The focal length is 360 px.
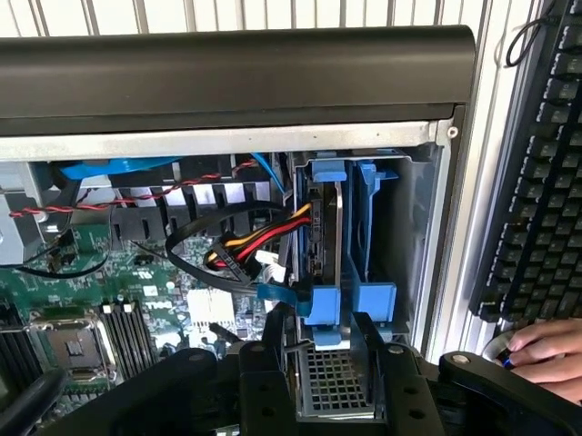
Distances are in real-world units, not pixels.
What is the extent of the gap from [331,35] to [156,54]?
0.236ft

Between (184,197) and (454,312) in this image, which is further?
(454,312)

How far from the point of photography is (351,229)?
9.40 inches

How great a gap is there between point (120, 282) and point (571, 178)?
0.439 metres

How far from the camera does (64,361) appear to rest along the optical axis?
15.58 inches

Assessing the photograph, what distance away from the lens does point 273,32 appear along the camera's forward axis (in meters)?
0.149

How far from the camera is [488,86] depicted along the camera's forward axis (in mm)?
318

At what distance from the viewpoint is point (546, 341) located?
386 millimetres

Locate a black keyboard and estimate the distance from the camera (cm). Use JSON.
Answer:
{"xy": [536, 182], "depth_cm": 31.9}

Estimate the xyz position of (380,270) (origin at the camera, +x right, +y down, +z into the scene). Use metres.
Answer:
(0.070, 0.038, 0.279)

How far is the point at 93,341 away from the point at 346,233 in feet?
1.038

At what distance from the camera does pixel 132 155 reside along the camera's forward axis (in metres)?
0.159

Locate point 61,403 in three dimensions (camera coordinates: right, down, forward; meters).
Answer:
(-0.275, 0.218, 0.424)

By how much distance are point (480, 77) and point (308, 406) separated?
308 millimetres

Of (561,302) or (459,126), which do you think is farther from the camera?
(561,302)

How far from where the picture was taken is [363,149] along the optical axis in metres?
0.174

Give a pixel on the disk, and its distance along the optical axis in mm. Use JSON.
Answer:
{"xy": [324, 236], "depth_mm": 199}

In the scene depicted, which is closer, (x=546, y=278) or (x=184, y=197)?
(x=184, y=197)

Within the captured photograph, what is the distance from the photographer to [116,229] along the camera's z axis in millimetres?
258
